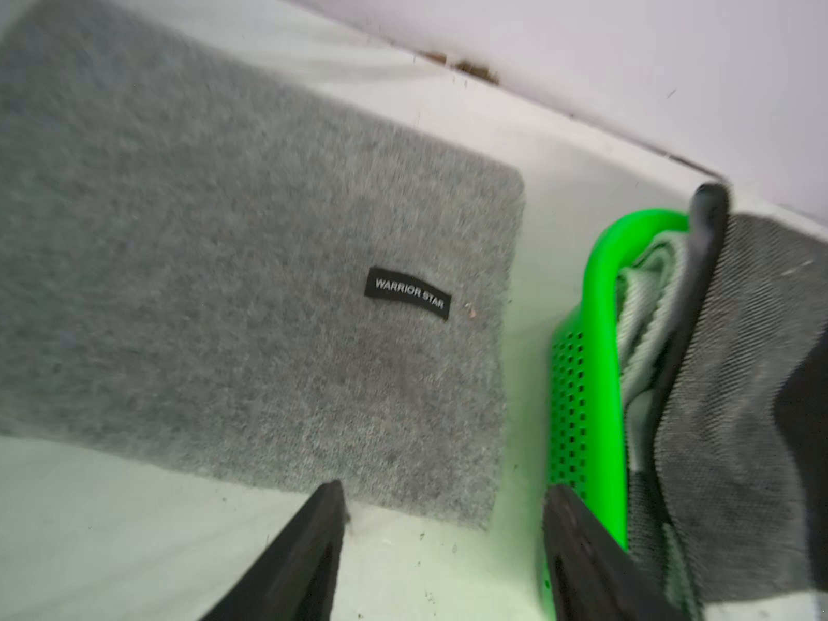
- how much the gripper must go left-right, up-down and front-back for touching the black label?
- 3.6 cm left / 0.7 cm up / 12.2 cm forward.
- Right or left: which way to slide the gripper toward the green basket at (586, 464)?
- Right.
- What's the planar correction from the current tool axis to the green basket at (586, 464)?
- 6.5 cm right / 5.3 cm down.
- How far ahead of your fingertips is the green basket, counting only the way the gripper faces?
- Roughly 5.6 cm.
